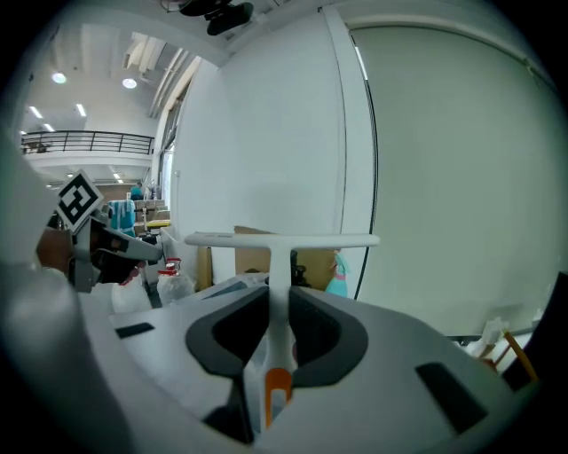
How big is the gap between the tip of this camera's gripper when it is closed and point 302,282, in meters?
0.353

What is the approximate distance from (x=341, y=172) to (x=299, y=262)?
1.270ft

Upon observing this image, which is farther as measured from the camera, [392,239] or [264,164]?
[264,164]

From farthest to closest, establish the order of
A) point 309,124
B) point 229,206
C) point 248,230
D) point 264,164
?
point 229,206 > point 248,230 > point 264,164 > point 309,124

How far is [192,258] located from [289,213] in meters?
1.051

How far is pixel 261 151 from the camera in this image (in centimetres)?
65.1

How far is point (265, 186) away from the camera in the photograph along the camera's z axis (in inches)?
25.60

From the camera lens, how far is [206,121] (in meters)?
1.012

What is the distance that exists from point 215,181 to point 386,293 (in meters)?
1.234

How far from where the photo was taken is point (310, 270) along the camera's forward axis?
0.512 m

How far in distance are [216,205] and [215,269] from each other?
53.1cm

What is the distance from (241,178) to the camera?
0.744 m

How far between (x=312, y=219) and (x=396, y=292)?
493 millimetres

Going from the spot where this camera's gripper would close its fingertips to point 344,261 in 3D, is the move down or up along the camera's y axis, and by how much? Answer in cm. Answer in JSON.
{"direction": "down", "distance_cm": 5.5}

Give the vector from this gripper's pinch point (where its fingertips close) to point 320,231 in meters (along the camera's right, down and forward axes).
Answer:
(0.151, -0.025, 0.410)

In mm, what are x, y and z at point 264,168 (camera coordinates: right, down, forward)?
(-104, -291, 649)

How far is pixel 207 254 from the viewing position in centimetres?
101.4

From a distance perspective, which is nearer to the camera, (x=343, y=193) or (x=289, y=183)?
(x=343, y=193)

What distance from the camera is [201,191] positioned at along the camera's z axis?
3.474 feet

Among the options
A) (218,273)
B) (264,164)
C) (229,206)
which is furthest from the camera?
(218,273)

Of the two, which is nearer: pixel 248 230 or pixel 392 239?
pixel 392 239

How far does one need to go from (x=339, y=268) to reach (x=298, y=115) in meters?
0.662

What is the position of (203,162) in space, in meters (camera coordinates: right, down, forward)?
(-0.714, -0.551, 1.020)

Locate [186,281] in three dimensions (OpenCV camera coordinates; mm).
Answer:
(-677, 395, 768)

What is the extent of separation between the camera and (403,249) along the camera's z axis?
16.92 inches

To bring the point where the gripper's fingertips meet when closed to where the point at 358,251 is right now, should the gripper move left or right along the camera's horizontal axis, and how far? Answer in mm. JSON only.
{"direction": "right", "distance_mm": 264}

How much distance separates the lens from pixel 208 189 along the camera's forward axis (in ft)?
3.206
